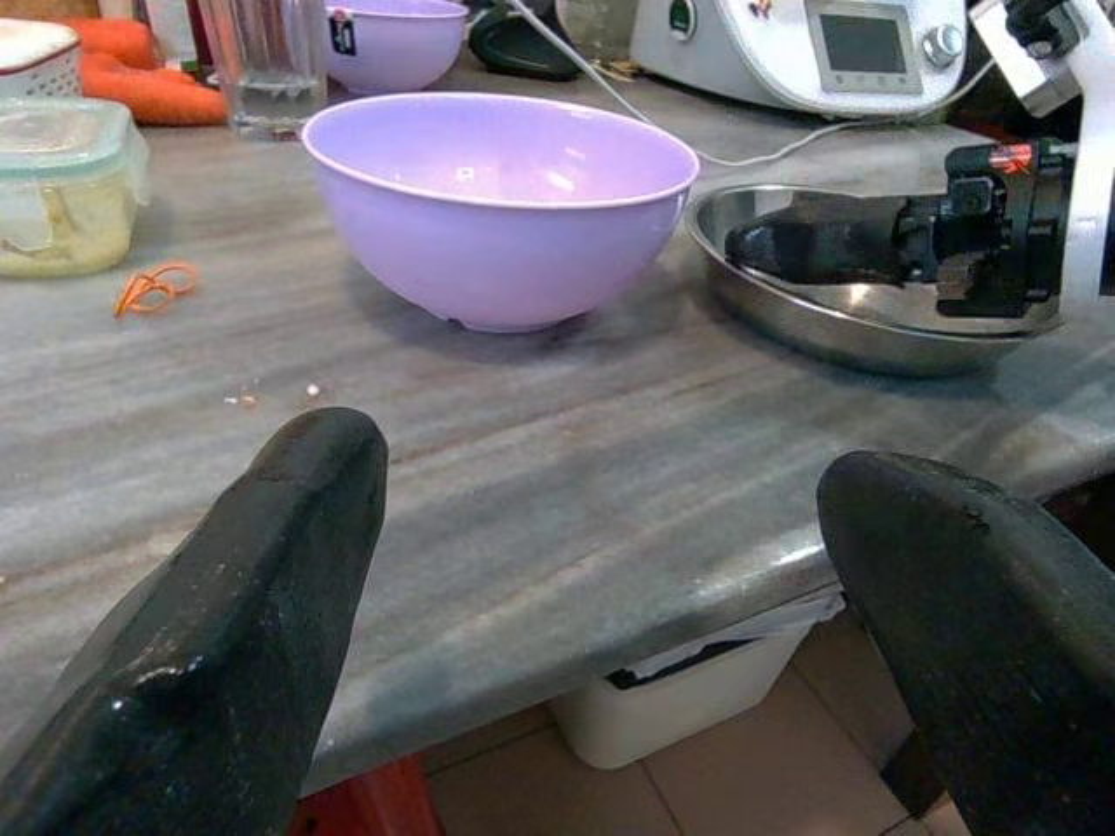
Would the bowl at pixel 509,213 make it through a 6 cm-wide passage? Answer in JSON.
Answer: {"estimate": false}
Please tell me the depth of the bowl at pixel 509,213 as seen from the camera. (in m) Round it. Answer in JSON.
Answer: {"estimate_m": 0.21}
